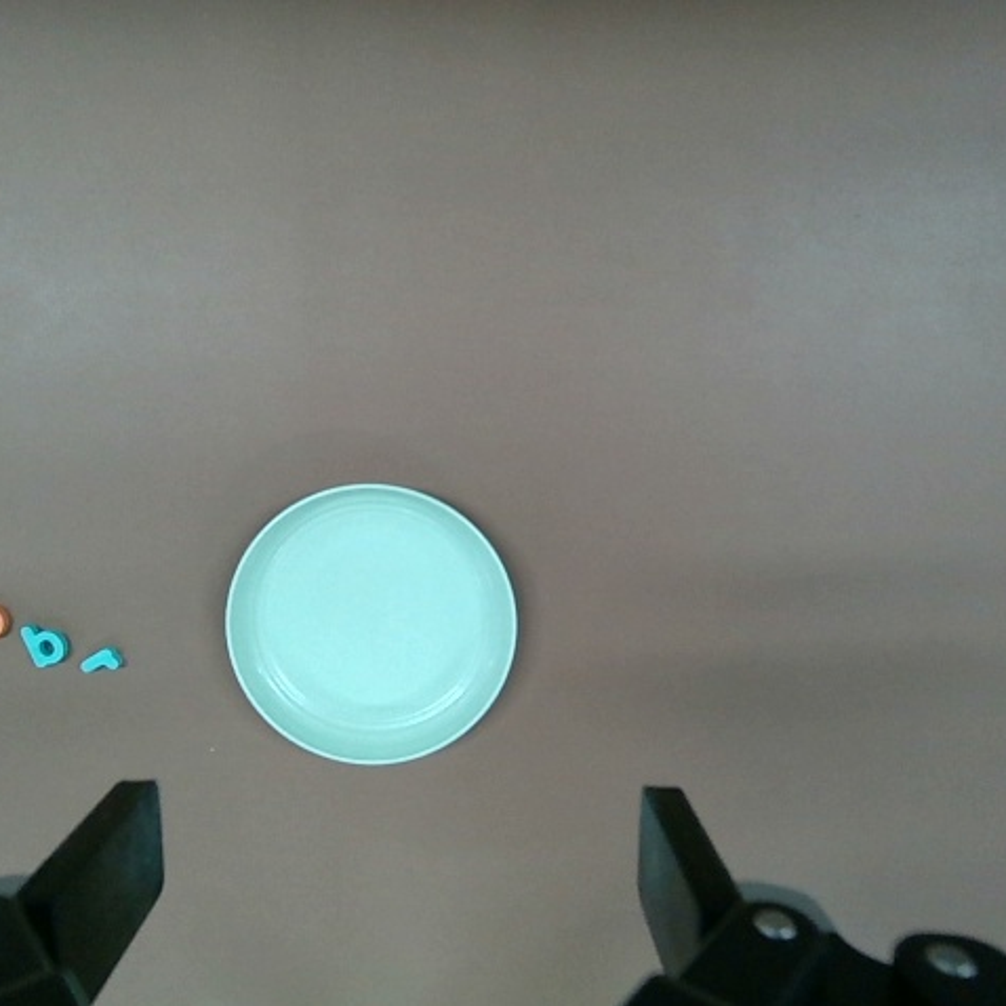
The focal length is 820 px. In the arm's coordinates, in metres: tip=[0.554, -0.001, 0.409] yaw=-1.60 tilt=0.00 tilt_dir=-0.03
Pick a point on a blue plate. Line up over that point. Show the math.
Blue plate: at (369, 600)
Where the gripper would land: (440, 530)
Error right in the image ≈ -0.052 m
Error up in the image ≈ -0.051 m
Image right, in the arm's axes = (cos(yaw), sin(yaw)) = (cos(-1.60), sin(-1.60)) = (-0.029, -1.000)
Image up, in the arm's axes = (-sin(yaw), cos(yaw)) = (1.000, -0.029)
Move = error right * image right + error up * image up = -0.052 * (-0.029, -1.000) + (-0.051) * (1.000, -0.029) = (-0.049, 0.053) m
Target = tip + move = (0.554, -0.001) + (-0.049, 0.053) = (0.505, 0.052) m
Length of the move = sqrt((-0.049)^2 + 0.053^2) = 0.072 m
Lined up to begin with (within 0.02 m)? 0.072 >= 0.02, so no
